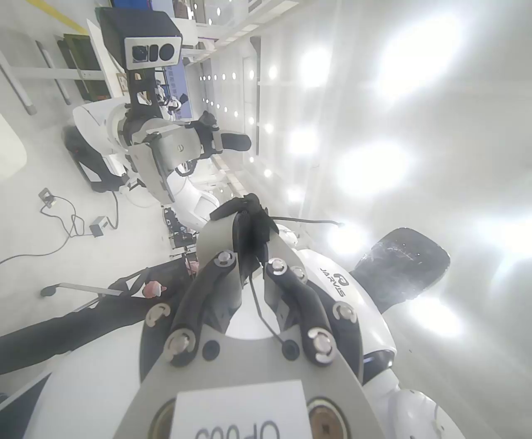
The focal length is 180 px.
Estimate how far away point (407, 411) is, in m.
0.289
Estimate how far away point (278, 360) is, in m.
0.058
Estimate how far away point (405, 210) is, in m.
3.387
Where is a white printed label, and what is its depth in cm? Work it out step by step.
Location: (242, 410)
Edges: (173, 409), (306, 409)
Apparent size = 306 − 173 = 133 px
True size ≈ 3.5 cm
Distance from the camera = focal length × true size ÷ apparent size = 180 × 3.5 ÷ 133 = 4.7 cm
